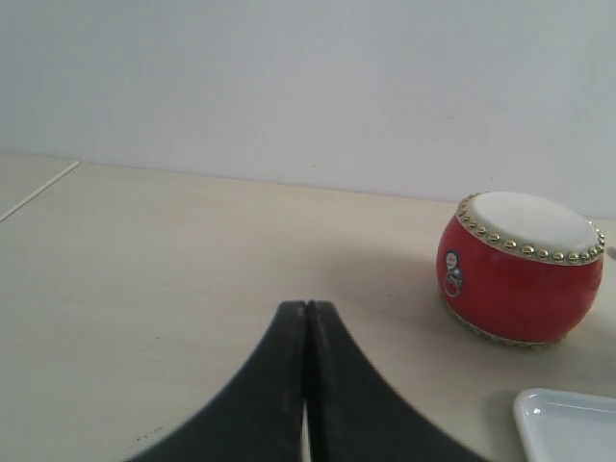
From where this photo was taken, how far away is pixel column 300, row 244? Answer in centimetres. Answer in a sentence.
It's roughly 56.4 centimetres from the lens.
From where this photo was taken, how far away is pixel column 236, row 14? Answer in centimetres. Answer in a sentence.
It's roughly 61.1 centimetres from the lens.
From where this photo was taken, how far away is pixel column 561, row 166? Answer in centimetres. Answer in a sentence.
It's roughly 67.7 centimetres from the lens.
